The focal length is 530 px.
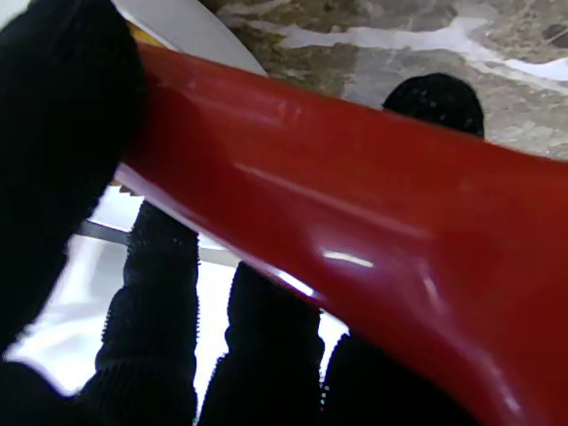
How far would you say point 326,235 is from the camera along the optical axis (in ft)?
0.262

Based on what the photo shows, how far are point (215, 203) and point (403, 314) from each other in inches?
1.37

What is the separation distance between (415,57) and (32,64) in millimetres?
130

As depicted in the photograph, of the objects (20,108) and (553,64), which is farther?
(553,64)

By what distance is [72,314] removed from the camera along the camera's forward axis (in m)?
0.591

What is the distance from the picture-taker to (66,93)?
0.227ft

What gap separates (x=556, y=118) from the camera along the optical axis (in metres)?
0.181

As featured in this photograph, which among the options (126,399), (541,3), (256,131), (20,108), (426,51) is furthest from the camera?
(426,51)

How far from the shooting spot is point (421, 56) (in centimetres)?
16.8

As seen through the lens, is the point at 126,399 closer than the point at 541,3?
Yes

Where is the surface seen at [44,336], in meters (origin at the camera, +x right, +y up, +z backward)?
(-0.274, -0.140, -0.590)

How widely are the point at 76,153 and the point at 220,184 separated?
1.00 inches

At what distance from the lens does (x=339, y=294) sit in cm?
8.2

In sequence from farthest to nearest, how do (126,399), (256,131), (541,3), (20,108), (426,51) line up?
(426,51), (541,3), (126,399), (256,131), (20,108)

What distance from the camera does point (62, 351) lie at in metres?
0.578

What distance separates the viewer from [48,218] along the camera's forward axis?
0.216 ft

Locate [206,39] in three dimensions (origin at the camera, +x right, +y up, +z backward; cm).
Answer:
(-2.1, 4.7, -14.0)

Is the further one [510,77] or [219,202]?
[510,77]

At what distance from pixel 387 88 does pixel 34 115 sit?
0.470ft

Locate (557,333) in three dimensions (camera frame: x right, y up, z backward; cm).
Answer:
(3.2, -1.4, -6.6)

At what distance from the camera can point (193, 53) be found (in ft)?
0.448

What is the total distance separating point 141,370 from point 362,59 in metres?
0.118
